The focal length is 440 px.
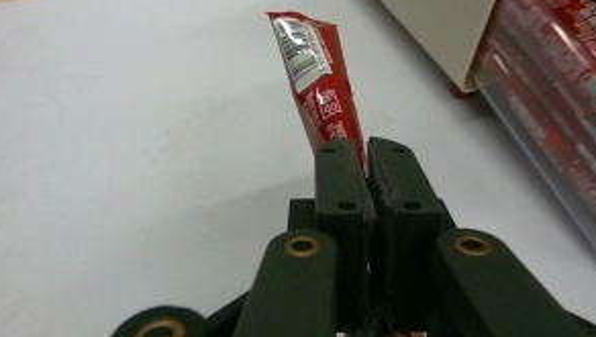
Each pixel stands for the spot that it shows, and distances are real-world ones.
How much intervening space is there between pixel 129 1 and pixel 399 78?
0.184 metres

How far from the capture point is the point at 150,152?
21.3 centimetres

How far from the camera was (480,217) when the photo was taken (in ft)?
0.624

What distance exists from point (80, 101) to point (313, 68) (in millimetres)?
147

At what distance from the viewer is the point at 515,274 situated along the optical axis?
0.063m

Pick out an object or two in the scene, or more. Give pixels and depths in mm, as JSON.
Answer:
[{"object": "red packet", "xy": [317, 86], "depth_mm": 141}]

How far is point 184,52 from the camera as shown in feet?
0.849

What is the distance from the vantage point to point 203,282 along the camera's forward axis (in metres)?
0.174

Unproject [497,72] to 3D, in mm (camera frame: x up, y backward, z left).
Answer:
(43, -192, -90)

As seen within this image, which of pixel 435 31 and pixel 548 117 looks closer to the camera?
pixel 548 117

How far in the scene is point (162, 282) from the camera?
0.175m

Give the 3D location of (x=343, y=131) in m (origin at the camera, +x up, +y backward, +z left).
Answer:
(0.011, -0.130, -0.014)

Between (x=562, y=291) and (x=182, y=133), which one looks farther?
(x=182, y=133)

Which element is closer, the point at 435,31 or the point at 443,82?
the point at 435,31

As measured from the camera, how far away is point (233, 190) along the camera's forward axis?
0.200 meters

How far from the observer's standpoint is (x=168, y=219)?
0.191 metres

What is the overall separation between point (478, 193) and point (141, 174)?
15.4 cm

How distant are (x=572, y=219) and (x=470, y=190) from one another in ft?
0.148
